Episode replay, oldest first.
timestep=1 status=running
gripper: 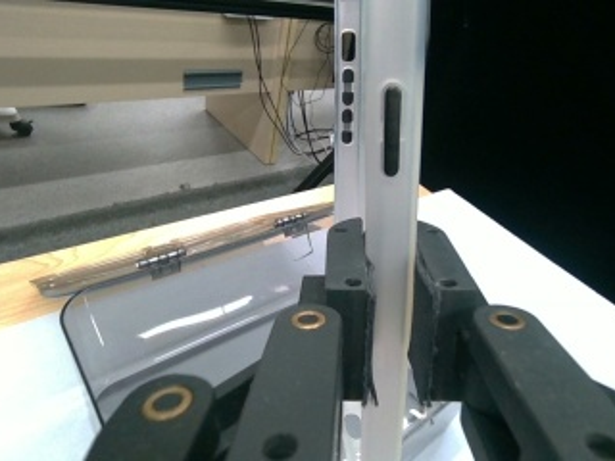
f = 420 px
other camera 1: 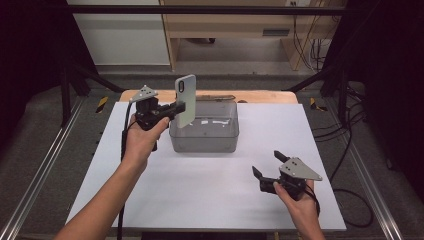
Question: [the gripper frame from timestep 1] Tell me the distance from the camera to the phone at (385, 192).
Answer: around 8.1 cm

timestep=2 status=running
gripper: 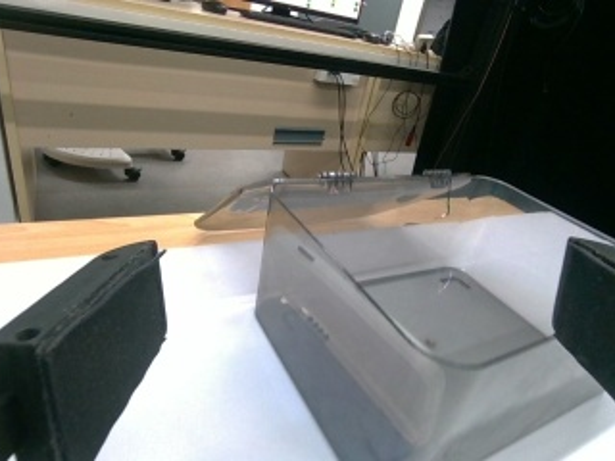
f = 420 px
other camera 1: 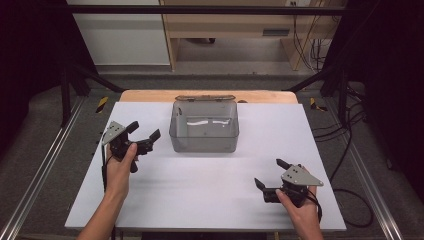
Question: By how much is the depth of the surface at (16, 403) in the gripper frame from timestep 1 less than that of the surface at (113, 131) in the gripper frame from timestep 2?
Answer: 98.3 cm

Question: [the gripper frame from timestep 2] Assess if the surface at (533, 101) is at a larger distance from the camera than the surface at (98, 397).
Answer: yep

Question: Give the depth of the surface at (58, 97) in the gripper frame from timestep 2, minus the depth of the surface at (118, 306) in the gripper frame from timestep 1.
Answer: 79.3 cm

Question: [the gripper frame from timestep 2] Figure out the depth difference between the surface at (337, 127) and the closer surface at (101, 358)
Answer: around 153.3 cm

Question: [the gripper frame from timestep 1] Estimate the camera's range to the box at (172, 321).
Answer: around 35.3 cm

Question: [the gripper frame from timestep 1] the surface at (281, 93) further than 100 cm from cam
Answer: yep

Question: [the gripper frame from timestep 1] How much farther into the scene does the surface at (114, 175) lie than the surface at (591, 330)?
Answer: around 108.7 cm

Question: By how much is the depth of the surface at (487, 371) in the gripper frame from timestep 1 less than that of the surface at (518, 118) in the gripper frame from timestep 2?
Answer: 141.5 cm

